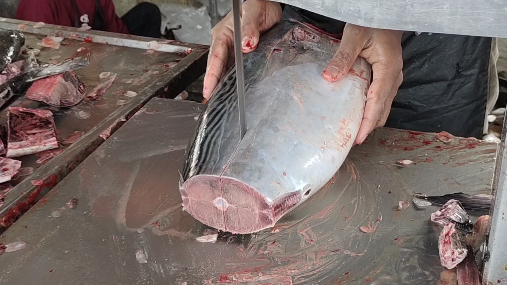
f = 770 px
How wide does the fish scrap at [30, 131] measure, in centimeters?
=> 7.8 cm
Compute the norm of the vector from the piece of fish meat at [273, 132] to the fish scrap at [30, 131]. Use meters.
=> 0.452 m
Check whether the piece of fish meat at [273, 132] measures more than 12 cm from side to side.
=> Yes
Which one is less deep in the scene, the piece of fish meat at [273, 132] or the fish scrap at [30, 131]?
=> The piece of fish meat
